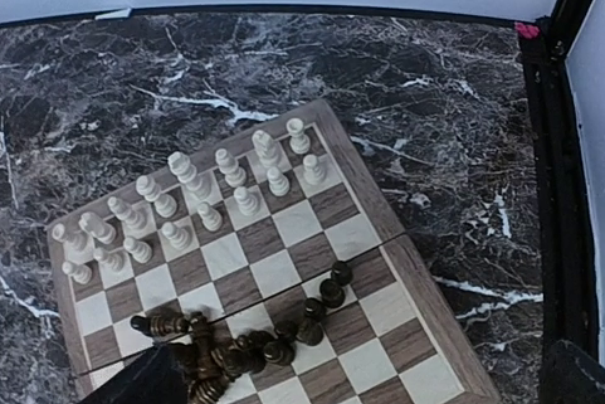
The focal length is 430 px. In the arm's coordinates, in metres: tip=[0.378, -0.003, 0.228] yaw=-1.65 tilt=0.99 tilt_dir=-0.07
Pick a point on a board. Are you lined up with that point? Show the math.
Board: at (356, 393)
Where the gripper would land if lowered straight down: (366, 383)
Offset right in the image ≈ -0.007 m
Offset up in the image ≈ -0.007 m
Image right, in the arm's axes = (cos(yaw), sin(yaw)) = (cos(-1.65), sin(-1.65)) = (-0.079, -0.997)
Image up, in the arm's axes = (-sin(yaw), cos(yaw)) = (0.997, -0.079)
Move = offset right × image right + offset up × image up = -0.007 × (-0.079, -0.997) + (-0.007) × (0.997, -0.079) = (-0.006, 0.008) m
Target = tip + move = (0.378, -0.003) + (-0.006, 0.008) = (0.372, 0.005) m
Length of the move = √((-0.006)² + 0.008²) = 0.010 m
Lined up (within 0.02 m)? 0.010 < 0.02, so yes
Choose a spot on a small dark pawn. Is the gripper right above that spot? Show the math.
Small dark pawn: at (310, 332)
Where the gripper would land if lowered straight down: (366, 383)
Offset right in the image ≈ -0.037 m
Offset up in the image ≈ 0.034 m
Image right, in the arm's axes = (cos(yaw), sin(yaw)) = (cos(-1.65), sin(-1.65)) = (-0.079, -0.997)
Image up, in the arm's axes = (-sin(yaw), cos(yaw)) = (0.997, -0.079)
Move = offset right × image right + offset up × image up = -0.037 × (-0.079, -0.997) + 0.034 × (0.997, -0.079) = (0.037, 0.034) m
Target = tip + move = (0.378, -0.003) + (0.037, 0.034) = (0.415, 0.031) m
Length of the move = √(0.037² + 0.034²) = 0.050 m
Lined up (within 0.02 m)? 0.050 ≥ 0.02, so no
